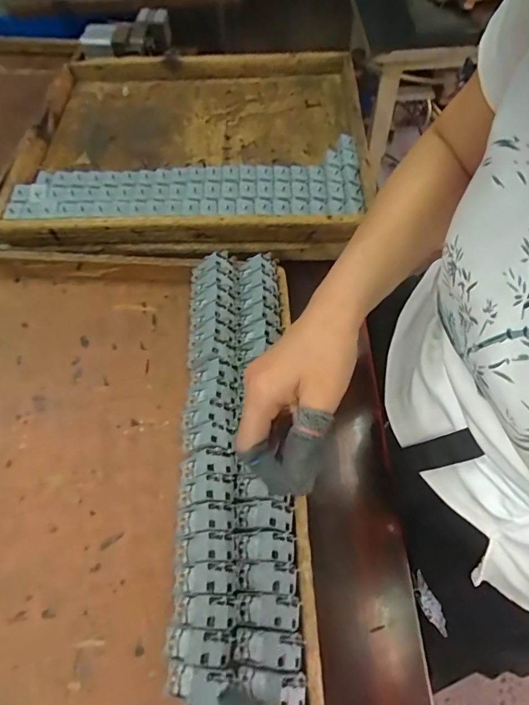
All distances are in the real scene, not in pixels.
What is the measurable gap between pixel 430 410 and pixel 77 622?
1.164ft

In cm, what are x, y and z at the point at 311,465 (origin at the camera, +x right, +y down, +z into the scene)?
(3.1, 7.4, 27.9)

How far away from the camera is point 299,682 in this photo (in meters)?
0.325

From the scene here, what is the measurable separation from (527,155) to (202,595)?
0.371 meters

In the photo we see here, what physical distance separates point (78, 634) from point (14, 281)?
1.296ft

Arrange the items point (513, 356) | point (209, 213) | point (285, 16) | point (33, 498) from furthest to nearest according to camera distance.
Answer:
point (285, 16) > point (209, 213) > point (33, 498) > point (513, 356)

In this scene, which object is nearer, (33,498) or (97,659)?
(97,659)

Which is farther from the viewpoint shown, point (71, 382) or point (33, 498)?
point (71, 382)

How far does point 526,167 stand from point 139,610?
438mm

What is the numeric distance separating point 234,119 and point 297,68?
0.173m

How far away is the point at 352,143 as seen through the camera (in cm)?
60.8

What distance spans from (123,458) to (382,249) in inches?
12.73

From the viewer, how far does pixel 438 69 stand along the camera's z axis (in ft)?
2.734

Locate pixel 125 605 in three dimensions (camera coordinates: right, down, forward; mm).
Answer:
(-122, 224, 380)

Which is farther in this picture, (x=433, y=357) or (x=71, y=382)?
(x=71, y=382)

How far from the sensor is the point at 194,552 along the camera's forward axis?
0.378 meters

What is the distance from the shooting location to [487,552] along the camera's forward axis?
13.89 inches

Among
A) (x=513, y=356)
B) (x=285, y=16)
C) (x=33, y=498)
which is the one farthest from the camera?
(x=285, y=16)

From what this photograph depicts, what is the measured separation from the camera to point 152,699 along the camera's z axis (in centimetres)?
34.2

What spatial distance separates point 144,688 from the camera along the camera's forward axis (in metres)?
0.347

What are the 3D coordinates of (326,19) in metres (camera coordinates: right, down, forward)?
(0.150, -0.797, 1.033)

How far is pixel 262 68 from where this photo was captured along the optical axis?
74.9 centimetres

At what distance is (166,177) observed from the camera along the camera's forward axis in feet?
1.924
